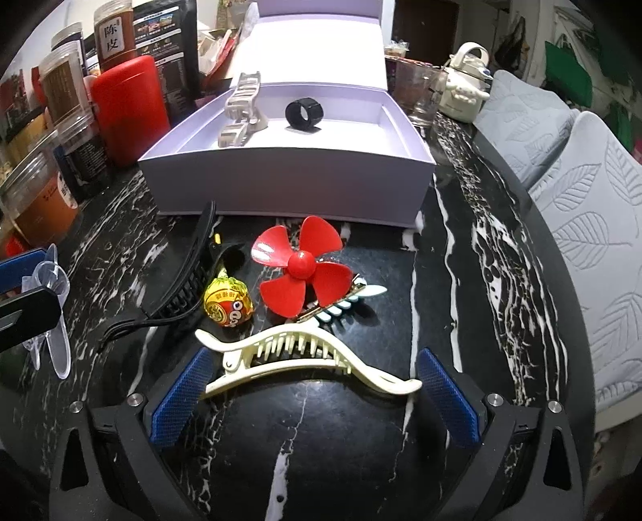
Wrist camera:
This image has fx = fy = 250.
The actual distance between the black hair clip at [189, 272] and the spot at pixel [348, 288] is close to 0.087 metres.
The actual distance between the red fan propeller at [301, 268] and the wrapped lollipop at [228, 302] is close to 0.040 metres.
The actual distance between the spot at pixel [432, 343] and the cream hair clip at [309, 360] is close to 0.072 metres.
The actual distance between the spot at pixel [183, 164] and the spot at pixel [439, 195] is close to 0.226 metres.
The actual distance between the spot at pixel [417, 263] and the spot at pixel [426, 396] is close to 0.090 metres.
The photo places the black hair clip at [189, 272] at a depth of 0.124 metres.
